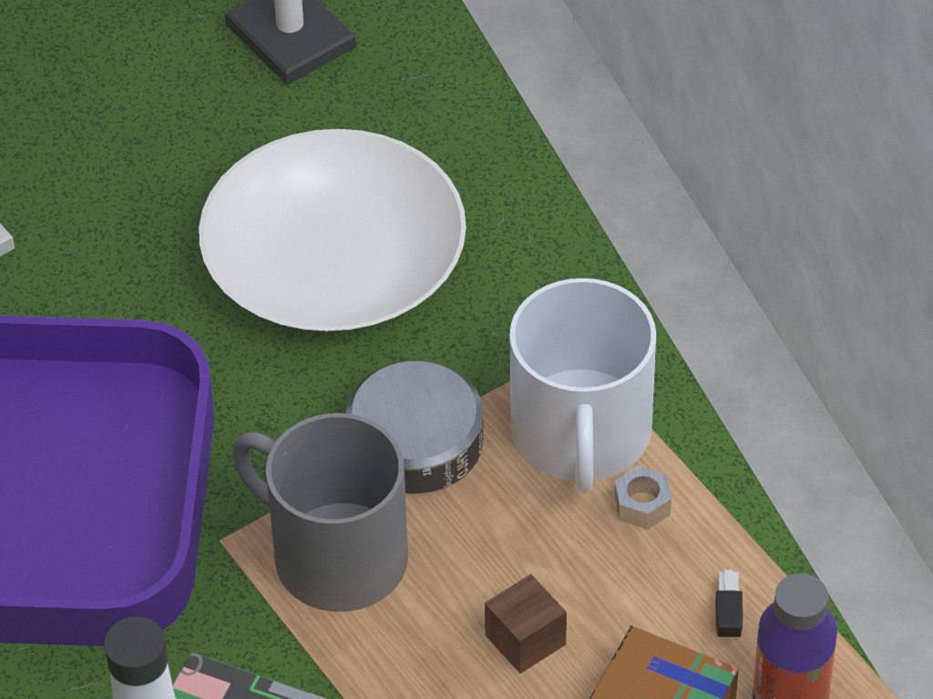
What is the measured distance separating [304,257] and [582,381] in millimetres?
209

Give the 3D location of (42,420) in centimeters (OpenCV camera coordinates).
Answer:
(-26.7, 4.5, 214.9)

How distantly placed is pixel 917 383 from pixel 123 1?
765 mm

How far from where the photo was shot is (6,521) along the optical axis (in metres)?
2.100

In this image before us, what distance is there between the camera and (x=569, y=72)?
3248 mm

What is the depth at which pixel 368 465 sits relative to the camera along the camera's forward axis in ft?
6.770

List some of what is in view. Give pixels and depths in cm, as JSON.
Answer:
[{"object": "plug", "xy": [729, 605], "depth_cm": 204.0}, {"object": "can", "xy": [425, 420], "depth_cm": 210.2}]

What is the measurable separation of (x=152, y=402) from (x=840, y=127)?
0.796m

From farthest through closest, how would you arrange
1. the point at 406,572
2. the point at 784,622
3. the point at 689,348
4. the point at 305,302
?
the point at 689,348 → the point at 305,302 → the point at 406,572 → the point at 784,622

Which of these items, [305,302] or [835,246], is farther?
[835,246]

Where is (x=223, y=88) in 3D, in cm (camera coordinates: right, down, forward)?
(-16.6, -17.9, 233.1)

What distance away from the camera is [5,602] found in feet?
6.617

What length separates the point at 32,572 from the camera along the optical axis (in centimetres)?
207.5

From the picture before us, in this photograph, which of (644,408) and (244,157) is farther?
(244,157)

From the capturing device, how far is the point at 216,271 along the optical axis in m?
2.187

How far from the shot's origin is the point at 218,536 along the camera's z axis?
2.094m

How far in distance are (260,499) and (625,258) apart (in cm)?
106.9

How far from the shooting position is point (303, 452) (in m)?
2.051
